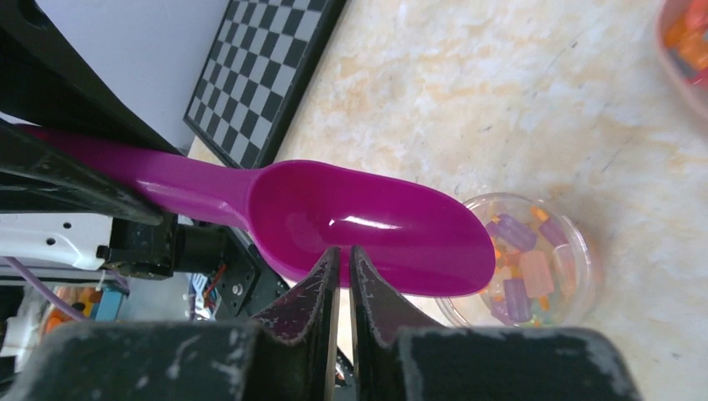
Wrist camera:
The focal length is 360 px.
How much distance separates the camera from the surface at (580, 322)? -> I'd estimate 21.3 cm.
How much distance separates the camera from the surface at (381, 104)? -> I'd estimate 35.9 cm.
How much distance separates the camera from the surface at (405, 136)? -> I'd estimate 33.0 cm.
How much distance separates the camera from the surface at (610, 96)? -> I'd estimate 22.6 cm.
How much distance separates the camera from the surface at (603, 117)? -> I'd estimate 22.6 cm.
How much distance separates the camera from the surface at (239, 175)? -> I'd estimate 15.5 cm.
